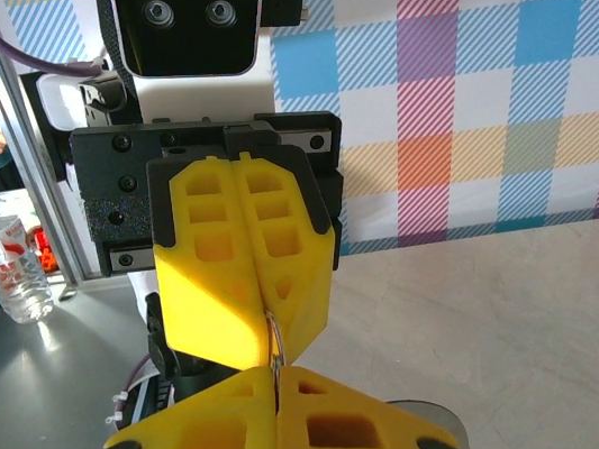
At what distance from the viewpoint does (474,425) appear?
0.431 metres

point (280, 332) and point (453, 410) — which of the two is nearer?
point (280, 332)

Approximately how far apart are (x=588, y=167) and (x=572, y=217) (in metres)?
0.093

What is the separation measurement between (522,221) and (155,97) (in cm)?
78.2

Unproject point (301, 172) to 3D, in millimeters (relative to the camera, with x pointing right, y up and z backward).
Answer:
(1, 17, -141)

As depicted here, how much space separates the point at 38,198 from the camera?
0.655 m

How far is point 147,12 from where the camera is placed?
126 millimetres

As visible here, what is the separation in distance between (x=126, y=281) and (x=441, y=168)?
0.551 m

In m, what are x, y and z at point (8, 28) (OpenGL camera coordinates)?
(-0.398, 0.269, -0.576)

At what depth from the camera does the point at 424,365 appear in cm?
50.4

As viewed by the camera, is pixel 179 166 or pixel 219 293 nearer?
pixel 219 293

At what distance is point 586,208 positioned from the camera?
0.806 meters

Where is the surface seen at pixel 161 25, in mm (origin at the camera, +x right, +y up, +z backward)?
(-41, 60, -129)

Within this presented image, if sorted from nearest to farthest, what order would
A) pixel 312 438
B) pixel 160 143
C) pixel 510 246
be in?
1. pixel 312 438
2. pixel 160 143
3. pixel 510 246

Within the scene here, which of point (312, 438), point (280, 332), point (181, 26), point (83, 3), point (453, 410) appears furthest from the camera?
point (83, 3)

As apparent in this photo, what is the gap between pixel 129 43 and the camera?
0.131 metres

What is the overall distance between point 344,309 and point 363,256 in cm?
13.5

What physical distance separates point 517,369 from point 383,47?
1.477 feet

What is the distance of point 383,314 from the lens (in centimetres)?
58.7

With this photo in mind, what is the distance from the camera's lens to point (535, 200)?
2.578ft

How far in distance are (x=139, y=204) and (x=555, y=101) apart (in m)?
0.735

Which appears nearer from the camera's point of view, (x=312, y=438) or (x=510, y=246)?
(x=312, y=438)

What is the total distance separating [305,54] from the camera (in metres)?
0.629
